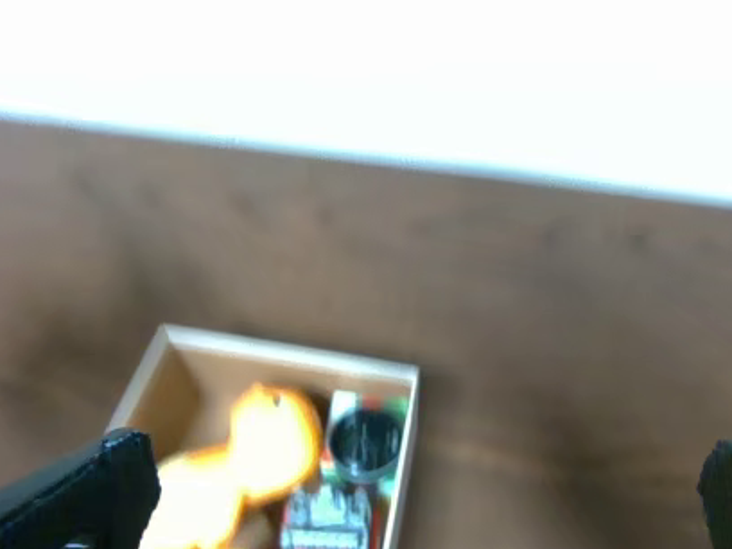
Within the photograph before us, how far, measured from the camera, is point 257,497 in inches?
15.53

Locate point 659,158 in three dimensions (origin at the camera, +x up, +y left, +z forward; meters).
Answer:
(0.125, -0.317, 0.598)

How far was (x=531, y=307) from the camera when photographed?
1.817 feet

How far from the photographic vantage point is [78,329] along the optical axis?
0.57 meters

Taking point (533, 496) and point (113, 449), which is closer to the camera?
point (113, 449)

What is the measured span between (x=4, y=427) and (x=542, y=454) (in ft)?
1.47

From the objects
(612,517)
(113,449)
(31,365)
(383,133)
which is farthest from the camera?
(383,133)

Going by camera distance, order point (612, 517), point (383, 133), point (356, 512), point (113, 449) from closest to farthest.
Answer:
point (113, 449) < point (356, 512) < point (612, 517) < point (383, 133)

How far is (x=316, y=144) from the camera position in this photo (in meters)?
0.69

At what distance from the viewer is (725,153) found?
1.880 feet

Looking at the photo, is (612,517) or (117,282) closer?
(612,517)

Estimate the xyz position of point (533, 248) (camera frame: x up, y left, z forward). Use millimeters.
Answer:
(27, -178, 601)

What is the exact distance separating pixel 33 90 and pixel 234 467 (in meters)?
0.56

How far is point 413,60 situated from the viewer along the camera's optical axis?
57.3cm

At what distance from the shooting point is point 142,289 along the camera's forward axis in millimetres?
599

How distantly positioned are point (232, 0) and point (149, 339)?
331 millimetres

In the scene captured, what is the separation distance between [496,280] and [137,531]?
1.678 ft

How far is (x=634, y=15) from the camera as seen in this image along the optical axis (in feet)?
1.61

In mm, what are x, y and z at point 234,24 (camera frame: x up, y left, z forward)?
(249, 129, 589)

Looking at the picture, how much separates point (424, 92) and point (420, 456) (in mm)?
361

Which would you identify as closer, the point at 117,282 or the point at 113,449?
the point at 113,449

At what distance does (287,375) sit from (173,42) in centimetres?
39.6

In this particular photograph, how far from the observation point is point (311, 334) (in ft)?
1.81
